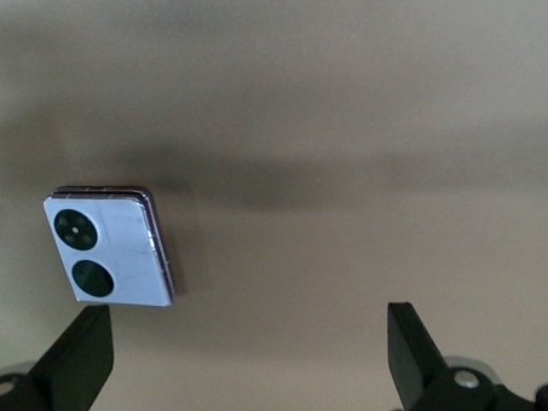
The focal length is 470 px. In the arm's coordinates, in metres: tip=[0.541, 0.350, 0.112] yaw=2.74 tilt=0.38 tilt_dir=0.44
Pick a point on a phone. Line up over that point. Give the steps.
Phone: pixel (104, 226)
Spot straight below the gripper: (311, 172)
Error right in the image ~ -0.131 m
Error up in the image ~ -0.046 m
Image right, in the arm's axes = (cos(yaw), sin(yaw)) = (cos(2.74), sin(2.74)) = (-0.920, 0.391)
Image up, in the arm's axes = (-sin(yaw), cos(yaw)) = (-0.391, -0.920)
Move = error right * image right + error up * image up = -0.131 * (-0.920, 0.391) + (-0.046) * (-0.391, -0.920) = (0.139, -0.009) m
Target = tip + move = (0.541, 0.350) + (0.139, -0.009) = (0.680, 0.341) m
Distance to move = sqrt(0.139**2 + (-0.009)**2) = 0.139 m
Lined up already (within 0.02 m)? 0.139 >= 0.02, so no
